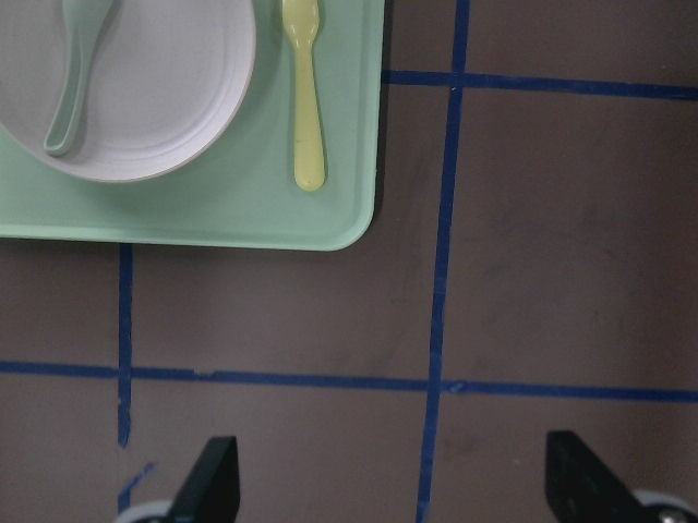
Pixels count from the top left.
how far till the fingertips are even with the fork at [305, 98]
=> About 22.5cm.
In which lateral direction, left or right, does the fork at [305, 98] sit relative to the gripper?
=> left
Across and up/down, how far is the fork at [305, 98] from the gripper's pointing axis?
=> Left: 4.7cm, then up: 15.5cm.
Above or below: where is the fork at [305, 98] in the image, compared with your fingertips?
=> Above.
